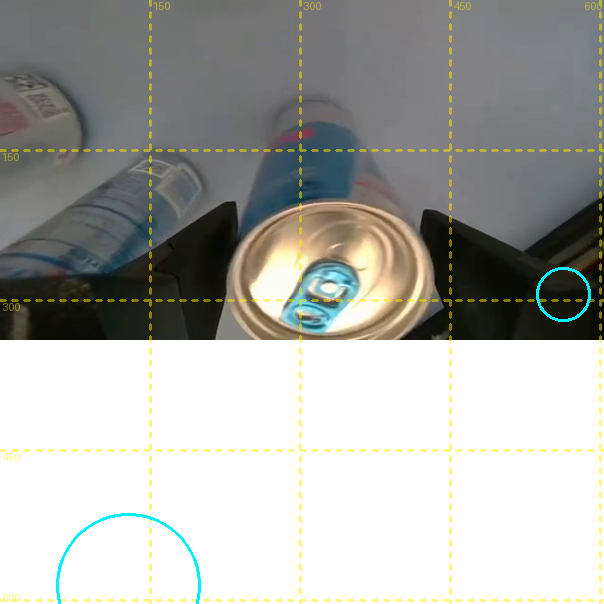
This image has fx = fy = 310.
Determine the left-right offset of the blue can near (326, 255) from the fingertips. Relative to the jaws, the side-to-side position of the blue can near (326, 255) is 0.5 cm left.
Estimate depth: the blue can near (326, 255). The blue can near (326, 255) appears at a camera distance of 8.5 cm.
